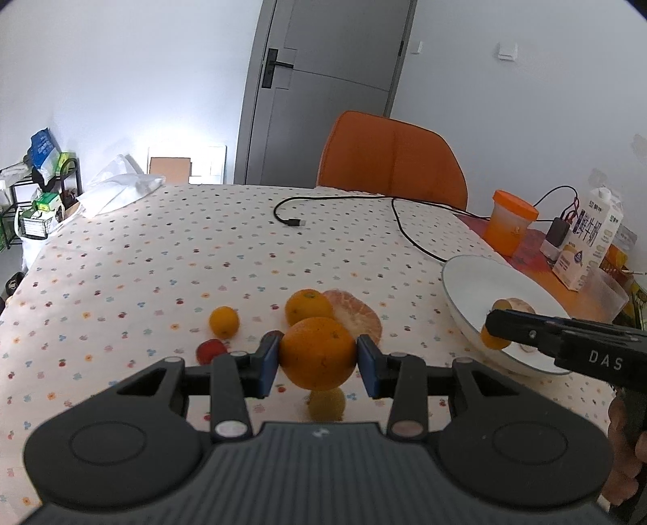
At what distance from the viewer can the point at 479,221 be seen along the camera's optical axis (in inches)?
25.18

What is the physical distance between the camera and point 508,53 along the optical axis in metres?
0.772

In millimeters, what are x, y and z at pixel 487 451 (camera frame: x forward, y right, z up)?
(47, 35, -38)

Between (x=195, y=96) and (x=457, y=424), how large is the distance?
1.731 metres

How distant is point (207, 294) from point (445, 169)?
0.795 metres

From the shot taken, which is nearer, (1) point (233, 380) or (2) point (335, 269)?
(1) point (233, 380)

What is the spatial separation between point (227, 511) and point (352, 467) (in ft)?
0.081

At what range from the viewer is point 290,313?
24.4cm

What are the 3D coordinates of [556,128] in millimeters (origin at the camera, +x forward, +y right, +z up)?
(688, 790, 475)

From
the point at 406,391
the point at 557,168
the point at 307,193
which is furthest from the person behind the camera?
the point at 557,168

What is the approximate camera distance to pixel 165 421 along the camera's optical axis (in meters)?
0.057

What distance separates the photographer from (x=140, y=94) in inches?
47.16

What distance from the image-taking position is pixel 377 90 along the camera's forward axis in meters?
1.555

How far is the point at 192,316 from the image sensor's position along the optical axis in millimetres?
242

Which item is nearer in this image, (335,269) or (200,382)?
(200,382)

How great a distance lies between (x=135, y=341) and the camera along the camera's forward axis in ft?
0.665

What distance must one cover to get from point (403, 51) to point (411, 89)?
0.296 meters

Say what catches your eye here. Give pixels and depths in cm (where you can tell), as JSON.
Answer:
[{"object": "big orange", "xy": [318, 352], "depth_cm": 12.8}, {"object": "milk carton", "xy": [588, 246]}]
